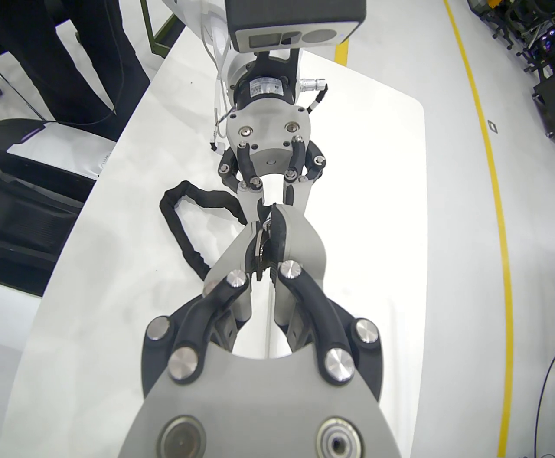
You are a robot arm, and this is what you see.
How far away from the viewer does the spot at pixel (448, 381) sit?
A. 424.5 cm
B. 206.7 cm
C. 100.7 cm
C
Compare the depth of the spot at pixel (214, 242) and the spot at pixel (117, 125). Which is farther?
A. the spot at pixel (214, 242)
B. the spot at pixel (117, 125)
B
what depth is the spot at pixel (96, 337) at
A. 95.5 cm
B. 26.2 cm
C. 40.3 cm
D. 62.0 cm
B
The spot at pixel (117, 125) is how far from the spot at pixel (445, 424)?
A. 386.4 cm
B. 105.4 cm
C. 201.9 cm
C
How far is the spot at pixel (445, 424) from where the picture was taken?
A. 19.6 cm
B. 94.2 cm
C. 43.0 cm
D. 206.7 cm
B
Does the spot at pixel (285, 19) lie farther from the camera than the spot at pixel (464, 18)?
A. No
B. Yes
A
